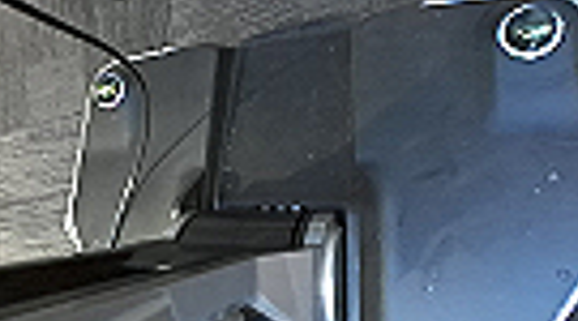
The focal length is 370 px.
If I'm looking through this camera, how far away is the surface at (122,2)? Looks like 34.4 inches.
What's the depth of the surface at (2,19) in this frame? The camera is 38.6 inches from the surface at (2,19).
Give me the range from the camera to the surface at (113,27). I'd estimate 34.5 inches.
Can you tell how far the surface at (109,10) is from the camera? The surface at (109,10) sits about 34.7 inches away.
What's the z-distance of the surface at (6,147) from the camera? That's 37.1 inches.
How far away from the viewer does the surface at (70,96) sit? Approximately 35.0 inches.
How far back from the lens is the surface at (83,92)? Depth: 35.2 inches.
